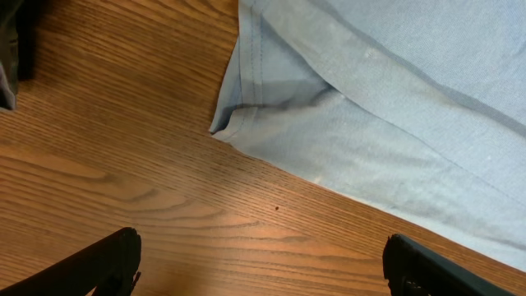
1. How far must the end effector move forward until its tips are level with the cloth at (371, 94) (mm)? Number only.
118
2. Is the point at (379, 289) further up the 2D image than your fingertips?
no
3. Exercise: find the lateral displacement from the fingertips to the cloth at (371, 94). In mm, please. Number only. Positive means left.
-78
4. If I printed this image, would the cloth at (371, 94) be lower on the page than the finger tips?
no
